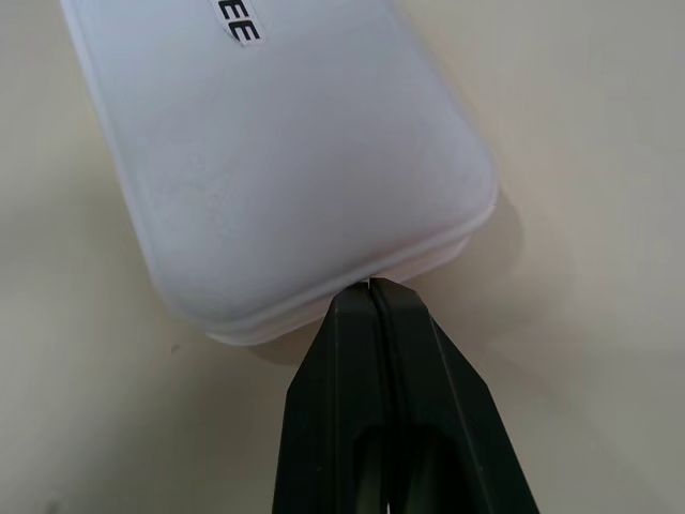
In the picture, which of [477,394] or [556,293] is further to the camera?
[556,293]

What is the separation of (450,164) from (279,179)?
0.039m

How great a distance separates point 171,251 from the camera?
88 millimetres

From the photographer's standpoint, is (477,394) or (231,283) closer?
(477,394)

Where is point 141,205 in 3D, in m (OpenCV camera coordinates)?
(-0.042, -0.012, 0.091)

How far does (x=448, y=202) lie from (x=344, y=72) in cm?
4.2

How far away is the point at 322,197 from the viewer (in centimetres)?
9.2

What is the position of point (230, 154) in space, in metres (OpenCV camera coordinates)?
(-0.024, -0.023, 0.095)

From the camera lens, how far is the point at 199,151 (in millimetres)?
95

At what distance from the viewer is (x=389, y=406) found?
0.199 ft

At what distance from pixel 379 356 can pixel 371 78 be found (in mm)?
70

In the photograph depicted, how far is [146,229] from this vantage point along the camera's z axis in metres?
0.090

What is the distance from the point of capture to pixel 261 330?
9.3cm

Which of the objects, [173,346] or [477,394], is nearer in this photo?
[477,394]

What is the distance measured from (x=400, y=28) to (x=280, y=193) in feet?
0.189

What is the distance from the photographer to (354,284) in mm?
88

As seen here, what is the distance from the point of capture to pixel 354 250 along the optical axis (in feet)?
0.292

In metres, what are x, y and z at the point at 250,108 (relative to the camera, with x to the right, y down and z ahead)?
(-0.020, -0.035, 0.099)

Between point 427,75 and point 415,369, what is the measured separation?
0.077 m

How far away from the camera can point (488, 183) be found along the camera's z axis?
3.85 inches
